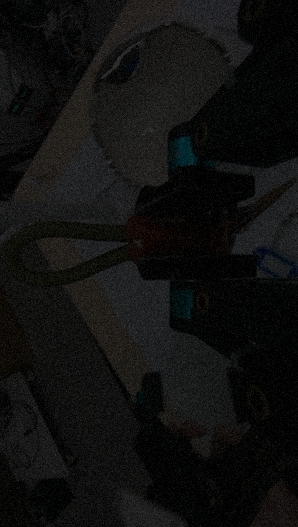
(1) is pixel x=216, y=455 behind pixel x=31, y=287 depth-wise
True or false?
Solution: False
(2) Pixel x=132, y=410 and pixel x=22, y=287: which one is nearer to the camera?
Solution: Pixel x=132, y=410
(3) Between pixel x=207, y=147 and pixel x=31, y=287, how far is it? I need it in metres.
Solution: About 1.587 m
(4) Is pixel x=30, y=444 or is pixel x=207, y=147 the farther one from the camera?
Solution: Pixel x=30, y=444
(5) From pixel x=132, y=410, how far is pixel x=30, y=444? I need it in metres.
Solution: About 0.840 m
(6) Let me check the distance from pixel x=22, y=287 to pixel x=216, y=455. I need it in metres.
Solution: About 1.525 m
